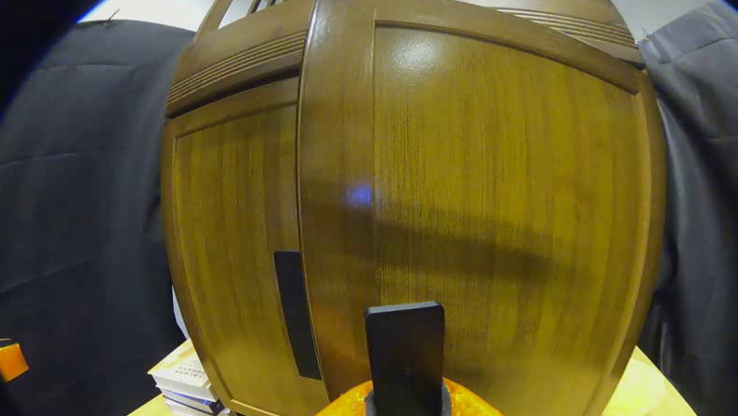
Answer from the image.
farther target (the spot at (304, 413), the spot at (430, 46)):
the spot at (304, 413)
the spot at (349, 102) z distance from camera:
14 cm
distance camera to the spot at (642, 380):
25 cm
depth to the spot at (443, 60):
14 cm
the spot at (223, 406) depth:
38 cm
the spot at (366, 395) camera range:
11 cm
